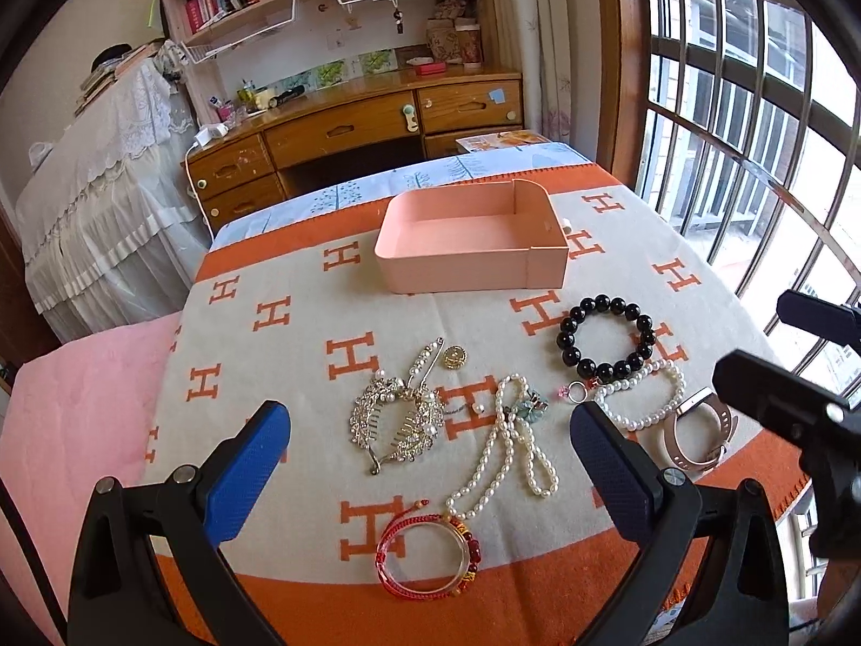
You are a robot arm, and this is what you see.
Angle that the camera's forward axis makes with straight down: 40 deg
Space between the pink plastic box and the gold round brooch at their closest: 0.065 m
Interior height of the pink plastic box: 0.045 m
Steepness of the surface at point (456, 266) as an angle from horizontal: 90 deg
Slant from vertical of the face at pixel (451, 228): 88 deg
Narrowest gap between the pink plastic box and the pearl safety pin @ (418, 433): 0.072 m
